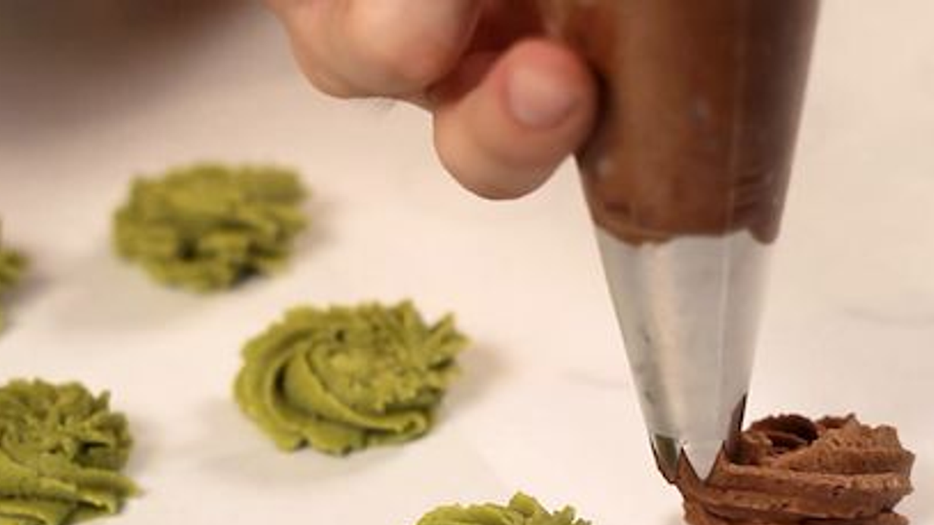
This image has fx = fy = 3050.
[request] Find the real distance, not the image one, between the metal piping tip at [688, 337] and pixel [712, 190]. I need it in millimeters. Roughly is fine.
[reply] 29 mm
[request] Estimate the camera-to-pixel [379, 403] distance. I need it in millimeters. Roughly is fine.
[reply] 543 mm
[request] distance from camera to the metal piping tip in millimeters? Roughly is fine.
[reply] 442 mm
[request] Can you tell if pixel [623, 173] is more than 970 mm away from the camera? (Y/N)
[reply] N
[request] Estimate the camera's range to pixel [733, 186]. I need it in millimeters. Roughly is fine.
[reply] 421 mm
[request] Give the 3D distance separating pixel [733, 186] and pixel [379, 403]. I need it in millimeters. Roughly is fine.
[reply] 136 mm
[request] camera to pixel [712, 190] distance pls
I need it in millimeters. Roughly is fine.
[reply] 421 mm
